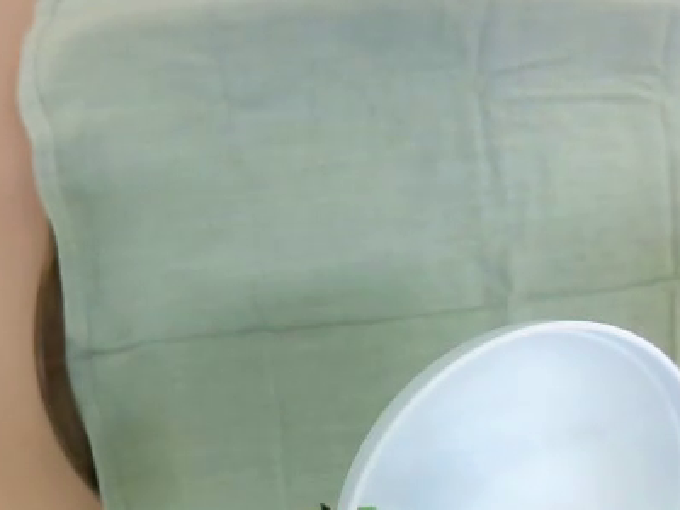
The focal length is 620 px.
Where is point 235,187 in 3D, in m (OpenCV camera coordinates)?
(-0.044, -0.029, 0.260)

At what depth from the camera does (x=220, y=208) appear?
25.9 centimetres

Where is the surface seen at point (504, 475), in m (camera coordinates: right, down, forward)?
(0.045, 0.058, 0.155)

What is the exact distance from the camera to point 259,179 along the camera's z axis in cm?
26.2

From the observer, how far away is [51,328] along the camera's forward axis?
23.9cm

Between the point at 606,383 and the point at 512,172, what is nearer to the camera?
the point at 606,383

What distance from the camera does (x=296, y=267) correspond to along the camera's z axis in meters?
0.265

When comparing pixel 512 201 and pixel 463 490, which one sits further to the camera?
pixel 512 201

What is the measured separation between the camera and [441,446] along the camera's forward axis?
0.488 ft

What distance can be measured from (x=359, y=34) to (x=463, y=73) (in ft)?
0.176

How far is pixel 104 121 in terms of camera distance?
24.3 centimetres

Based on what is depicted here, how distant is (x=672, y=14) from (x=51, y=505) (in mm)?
433

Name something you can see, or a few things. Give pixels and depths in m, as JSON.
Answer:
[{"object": "mat", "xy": [403, 196], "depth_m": 0.276}, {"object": "bowl", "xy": [539, 475], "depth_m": 0.156}]

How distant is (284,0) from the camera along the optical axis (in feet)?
0.824

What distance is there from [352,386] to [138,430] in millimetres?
97

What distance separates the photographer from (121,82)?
24.2 centimetres

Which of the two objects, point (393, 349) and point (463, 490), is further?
point (393, 349)

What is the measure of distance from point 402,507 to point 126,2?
0.222 meters
